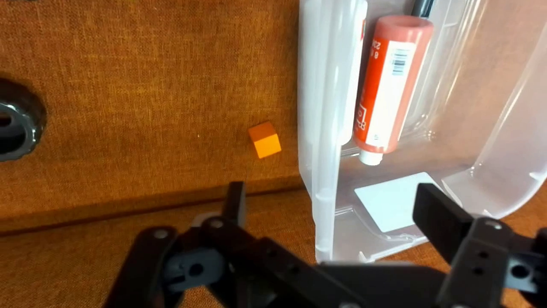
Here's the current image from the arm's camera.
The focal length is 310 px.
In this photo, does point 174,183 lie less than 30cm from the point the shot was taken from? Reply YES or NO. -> NO
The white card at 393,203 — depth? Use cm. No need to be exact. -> 37cm
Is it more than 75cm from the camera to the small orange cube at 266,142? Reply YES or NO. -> NO
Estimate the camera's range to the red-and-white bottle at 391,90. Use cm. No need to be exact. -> 30cm
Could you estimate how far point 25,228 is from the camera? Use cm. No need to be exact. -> 32cm
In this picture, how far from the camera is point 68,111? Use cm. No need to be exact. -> 27cm
